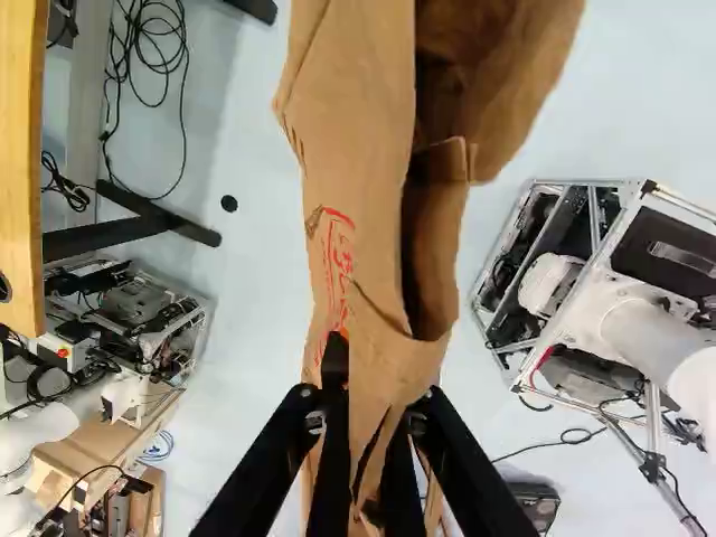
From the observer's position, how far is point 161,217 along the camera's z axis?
1095mm

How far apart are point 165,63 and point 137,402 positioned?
1317 millimetres

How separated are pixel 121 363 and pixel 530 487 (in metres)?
2.221

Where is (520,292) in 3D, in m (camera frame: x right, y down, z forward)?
(0.430, 0.038, 0.750)

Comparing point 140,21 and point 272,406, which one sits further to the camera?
point 272,406

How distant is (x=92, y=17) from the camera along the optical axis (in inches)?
35.02

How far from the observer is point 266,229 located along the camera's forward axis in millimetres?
1172

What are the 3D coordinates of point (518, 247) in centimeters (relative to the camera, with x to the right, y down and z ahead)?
(56.6, -11.8, 100.2)

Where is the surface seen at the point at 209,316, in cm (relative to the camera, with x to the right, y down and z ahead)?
(-80.8, 18.8, 135.9)

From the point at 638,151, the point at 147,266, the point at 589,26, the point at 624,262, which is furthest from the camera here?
the point at 147,266

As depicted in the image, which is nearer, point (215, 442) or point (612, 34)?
point (612, 34)

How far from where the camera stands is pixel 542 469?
1.536 metres

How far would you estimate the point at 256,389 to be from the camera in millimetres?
1498

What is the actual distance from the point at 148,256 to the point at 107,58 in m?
0.817

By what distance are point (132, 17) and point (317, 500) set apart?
162.2cm

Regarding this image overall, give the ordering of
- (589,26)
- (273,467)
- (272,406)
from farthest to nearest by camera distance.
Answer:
(272,406), (589,26), (273,467)

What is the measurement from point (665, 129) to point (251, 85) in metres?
1.513

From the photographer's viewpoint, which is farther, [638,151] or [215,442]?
[215,442]

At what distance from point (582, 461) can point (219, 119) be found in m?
2.508

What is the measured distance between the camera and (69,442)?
3.524 feet

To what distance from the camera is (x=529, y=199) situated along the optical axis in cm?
95.5

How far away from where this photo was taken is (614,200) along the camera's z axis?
1.916ft

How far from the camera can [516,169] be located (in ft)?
3.280
